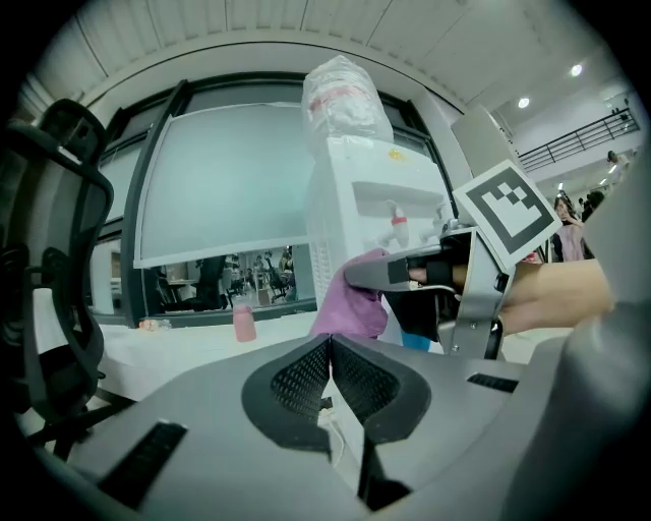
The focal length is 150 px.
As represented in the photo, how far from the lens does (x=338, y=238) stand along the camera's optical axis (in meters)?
0.232

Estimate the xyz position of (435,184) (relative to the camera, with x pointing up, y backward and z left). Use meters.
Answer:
(0.167, -0.280, -0.243)

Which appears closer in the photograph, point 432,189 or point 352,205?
point 352,205

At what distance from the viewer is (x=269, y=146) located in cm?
86.9

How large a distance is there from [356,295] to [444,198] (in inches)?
12.85

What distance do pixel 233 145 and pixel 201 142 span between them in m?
0.255

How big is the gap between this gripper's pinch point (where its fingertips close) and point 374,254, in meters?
0.100

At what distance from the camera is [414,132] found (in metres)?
1.171

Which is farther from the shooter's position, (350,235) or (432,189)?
(432,189)

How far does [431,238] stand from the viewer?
0.988 ft

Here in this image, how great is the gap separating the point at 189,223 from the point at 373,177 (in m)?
1.002

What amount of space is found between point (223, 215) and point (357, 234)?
0.874m

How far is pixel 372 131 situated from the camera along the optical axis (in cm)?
29.9

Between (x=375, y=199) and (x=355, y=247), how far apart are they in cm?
11.7

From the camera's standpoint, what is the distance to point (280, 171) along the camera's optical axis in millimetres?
879

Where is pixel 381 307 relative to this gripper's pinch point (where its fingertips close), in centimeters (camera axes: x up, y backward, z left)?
(0.0, -5.0, -5.4)

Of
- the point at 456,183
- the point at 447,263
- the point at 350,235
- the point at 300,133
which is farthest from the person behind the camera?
the point at 456,183

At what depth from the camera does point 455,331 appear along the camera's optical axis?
0.290 ft

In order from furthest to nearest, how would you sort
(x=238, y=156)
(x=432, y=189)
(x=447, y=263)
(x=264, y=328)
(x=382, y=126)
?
(x=238, y=156) > (x=264, y=328) > (x=382, y=126) > (x=432, y=189) > (x=447, y=263)

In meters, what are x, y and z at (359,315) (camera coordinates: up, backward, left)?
(-0.060, -0.155, -0.035)

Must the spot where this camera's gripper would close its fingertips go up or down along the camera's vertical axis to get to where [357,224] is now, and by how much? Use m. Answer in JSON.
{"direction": "up", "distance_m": 0.105}

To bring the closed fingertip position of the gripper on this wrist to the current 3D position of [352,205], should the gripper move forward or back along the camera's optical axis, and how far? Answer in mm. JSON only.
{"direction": "forward", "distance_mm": 108}

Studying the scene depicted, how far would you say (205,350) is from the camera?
0.413 meters

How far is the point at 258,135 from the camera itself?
2.802 ft

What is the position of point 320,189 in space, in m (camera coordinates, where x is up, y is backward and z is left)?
(0.133, -0.278, 0.010)

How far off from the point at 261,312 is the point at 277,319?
8.5 cm

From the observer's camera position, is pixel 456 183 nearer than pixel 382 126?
No
